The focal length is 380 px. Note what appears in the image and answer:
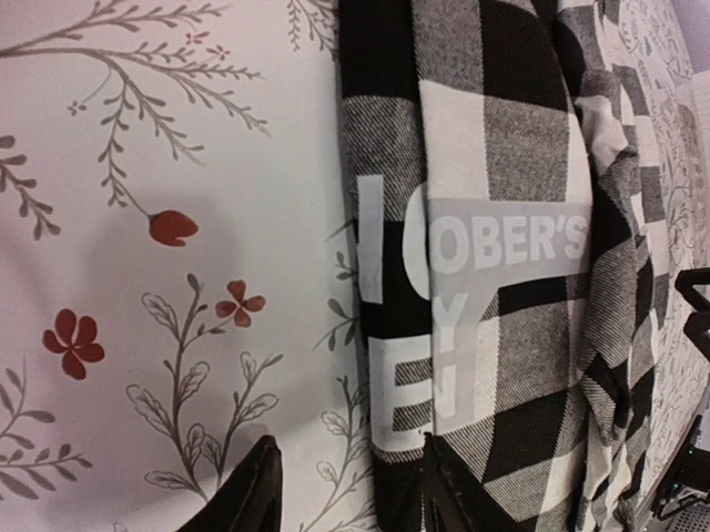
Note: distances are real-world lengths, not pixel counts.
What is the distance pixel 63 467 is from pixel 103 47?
4.46 inches

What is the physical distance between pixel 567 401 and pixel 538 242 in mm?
66

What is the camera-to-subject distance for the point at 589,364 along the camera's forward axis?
0.111 metres

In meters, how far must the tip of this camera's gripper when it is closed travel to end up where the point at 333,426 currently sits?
0.016

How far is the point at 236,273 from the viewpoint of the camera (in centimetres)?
9.4

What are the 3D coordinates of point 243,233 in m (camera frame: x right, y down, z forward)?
(-0.028, -0.007, 0.094)

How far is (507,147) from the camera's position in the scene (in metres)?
0.112

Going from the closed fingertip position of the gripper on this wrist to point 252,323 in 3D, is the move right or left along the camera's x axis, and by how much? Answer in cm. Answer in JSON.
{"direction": "left", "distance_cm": 2.6}

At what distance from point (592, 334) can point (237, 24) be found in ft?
0.499

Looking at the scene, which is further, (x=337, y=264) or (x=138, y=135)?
(x=337, y=264)

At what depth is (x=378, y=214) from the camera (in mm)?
98

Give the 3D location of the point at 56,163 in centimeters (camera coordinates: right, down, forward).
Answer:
(-7.3, -2.4, 7.1)

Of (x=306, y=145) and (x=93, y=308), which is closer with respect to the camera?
(x=93, y=308)

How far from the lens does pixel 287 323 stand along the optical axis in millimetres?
101

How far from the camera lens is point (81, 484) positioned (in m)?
0.074

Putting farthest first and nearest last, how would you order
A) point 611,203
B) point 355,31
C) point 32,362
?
point 611,203
point 355,31
point 32,362

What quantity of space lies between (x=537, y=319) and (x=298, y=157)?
9.6 cm

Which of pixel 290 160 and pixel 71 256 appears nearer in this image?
pixel 71 256

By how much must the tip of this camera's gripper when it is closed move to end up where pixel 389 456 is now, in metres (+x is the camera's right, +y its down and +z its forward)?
(0.011, 0.006, 0.009)

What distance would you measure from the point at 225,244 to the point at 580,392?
0.142 m

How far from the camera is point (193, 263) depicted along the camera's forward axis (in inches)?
3.50

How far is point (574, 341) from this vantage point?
0.125 m

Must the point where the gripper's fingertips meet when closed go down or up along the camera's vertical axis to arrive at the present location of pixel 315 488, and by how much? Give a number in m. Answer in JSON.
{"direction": "down", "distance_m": 0.021}

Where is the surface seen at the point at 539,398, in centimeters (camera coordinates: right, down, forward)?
(6.9, 5.1, 12.2)

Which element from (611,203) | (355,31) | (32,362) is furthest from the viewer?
(611,203)

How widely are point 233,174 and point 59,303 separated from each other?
0.183 ft

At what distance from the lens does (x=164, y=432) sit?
0.086 metres
